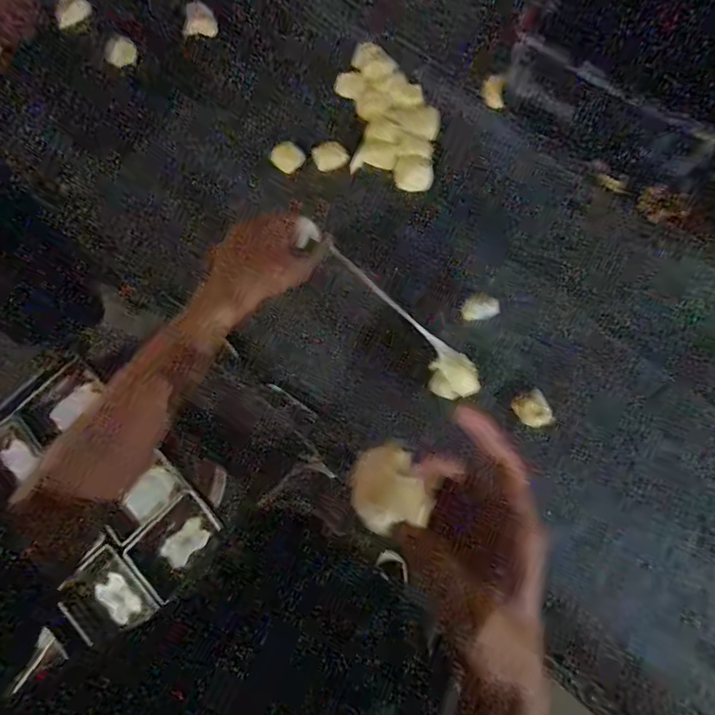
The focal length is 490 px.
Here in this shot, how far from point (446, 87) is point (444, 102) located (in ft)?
0.074

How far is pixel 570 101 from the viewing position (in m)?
0.661

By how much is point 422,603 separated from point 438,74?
2.256 feet

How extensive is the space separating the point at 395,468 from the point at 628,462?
1.130ft

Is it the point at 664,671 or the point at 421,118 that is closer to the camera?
the point at 664,671

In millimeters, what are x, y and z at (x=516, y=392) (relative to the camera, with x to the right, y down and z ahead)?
(191, 43, 587)

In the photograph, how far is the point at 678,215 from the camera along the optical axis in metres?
0.614

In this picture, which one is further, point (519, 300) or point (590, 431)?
point (519, 300)

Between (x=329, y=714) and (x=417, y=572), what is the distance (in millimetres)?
99

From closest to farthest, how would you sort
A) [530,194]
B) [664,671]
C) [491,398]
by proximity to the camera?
[664,671]
[491,398]
[530,194]

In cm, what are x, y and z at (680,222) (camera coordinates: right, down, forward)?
(40.5, -16.9, 61.1)

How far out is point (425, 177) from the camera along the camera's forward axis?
660 mm

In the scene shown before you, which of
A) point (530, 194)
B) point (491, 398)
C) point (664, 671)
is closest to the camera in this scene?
point (664, 671)

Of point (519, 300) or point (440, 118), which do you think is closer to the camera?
point (519, 300)

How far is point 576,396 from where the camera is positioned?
55.9cm

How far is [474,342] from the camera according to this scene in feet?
1.967

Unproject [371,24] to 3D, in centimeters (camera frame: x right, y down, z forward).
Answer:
(1.9, -47.6, 69.6)

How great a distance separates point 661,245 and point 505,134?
0.836ft

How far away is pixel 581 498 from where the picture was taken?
526 mm

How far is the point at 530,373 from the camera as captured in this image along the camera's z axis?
0.583m

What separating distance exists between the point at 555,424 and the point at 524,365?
0.077 metres

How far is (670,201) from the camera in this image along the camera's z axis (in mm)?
617

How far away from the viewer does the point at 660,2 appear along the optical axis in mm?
593
